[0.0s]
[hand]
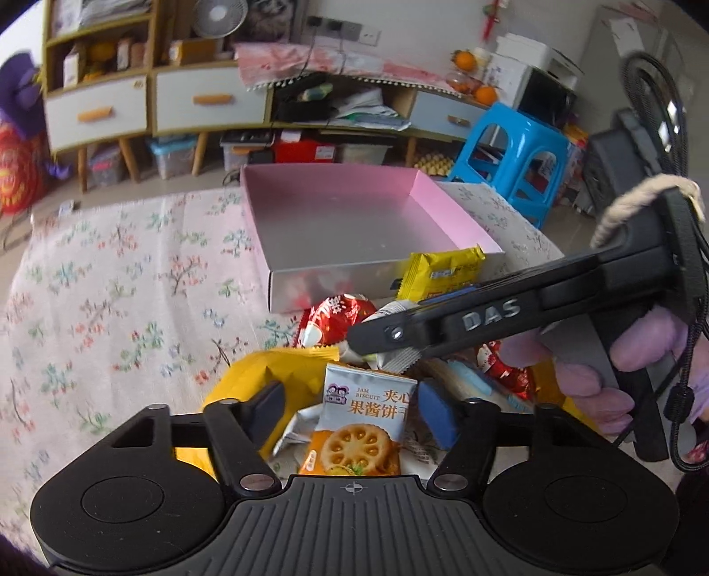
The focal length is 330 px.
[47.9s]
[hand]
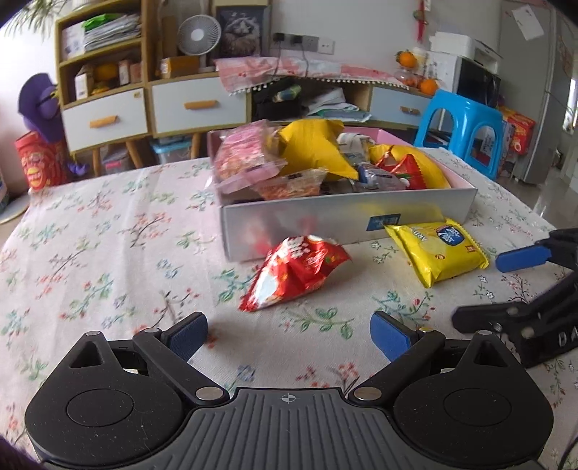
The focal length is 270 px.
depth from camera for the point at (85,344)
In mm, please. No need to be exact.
About 73 millimeters

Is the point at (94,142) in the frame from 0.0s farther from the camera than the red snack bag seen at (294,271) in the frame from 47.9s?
Yes

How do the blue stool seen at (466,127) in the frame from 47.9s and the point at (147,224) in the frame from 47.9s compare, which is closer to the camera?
The point at (147,224) in the frame from 47.9s

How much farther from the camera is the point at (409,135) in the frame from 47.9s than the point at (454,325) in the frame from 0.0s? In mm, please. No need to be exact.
1145 millimeters

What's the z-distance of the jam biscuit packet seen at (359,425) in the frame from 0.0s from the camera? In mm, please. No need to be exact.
About 150 millimeters

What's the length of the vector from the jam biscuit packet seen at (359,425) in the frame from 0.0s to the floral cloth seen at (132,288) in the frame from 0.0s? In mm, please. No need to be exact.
About 241 millimeters

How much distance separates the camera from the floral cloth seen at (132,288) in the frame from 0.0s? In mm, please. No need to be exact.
About 253 millimeters

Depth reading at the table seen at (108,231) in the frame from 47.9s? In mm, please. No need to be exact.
About 217 millimeters

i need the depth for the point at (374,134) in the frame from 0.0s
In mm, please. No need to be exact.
About 1113 millimeters

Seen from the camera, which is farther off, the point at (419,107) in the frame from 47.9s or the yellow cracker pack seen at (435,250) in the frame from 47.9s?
The point at (419,107) in the frame from 47.9s

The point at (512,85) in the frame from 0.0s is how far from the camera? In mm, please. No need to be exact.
About 1112 millimeters

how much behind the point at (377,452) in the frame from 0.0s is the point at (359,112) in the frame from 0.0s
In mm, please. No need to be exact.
About 902 millimeters

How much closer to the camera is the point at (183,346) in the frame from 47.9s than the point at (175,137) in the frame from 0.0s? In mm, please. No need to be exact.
782 millimeters

